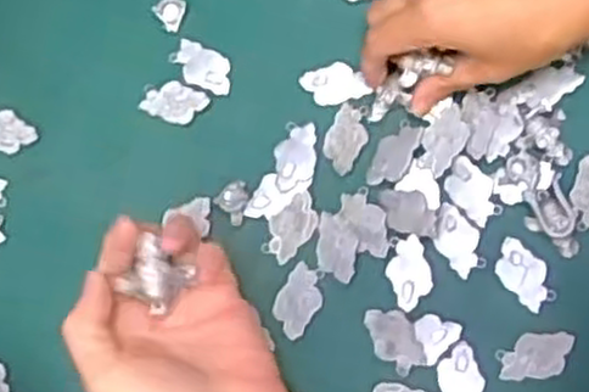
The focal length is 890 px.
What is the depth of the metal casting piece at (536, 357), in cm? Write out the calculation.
Endpoints: (498, 358), (568, 356)
Real span ≈ 3.5 cm
Span in the image = √((568 - 498)² + (358 - 356)²) = 70 px
Depth = focal length × real span / span in the image = 890 × 3.5 / 70 = 44.5 cm
